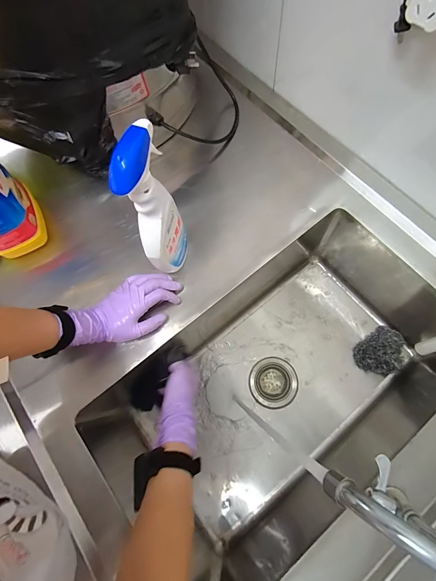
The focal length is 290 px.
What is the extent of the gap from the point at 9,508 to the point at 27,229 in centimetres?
43.0

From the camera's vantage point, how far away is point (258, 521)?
62.3 centimetres

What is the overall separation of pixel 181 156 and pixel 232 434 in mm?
653

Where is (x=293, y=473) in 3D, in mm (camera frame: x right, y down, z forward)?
(164, 384, 627)

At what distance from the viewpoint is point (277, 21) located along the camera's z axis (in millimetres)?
540

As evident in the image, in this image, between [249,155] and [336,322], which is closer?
[249,155]

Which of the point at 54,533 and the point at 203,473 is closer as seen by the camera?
the point at 54,533

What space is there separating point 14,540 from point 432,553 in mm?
329

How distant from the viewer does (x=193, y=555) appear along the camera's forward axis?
0.597 meters

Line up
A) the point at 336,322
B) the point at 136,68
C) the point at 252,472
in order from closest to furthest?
1. the point at 136,68
2. the point at 252,472
3. the point at 336,322

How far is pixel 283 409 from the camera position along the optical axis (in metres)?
0.684

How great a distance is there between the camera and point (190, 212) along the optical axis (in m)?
0.605

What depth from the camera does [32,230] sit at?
547 mm

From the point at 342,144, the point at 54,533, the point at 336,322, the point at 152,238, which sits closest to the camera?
the point at 54,533

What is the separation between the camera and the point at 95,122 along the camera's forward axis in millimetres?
529

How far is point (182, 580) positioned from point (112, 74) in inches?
26.31

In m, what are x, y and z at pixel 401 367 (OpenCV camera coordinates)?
(0.429, 0.175, 0.663)

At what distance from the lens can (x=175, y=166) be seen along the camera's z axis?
722mm

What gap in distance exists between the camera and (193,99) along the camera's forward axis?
65.4 centimetres

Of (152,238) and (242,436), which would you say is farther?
(242,436)

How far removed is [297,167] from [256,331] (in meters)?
0.390

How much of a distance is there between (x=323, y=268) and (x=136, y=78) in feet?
1.936

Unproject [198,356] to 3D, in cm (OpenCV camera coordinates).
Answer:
(-4.3, 15.8, 72.4)
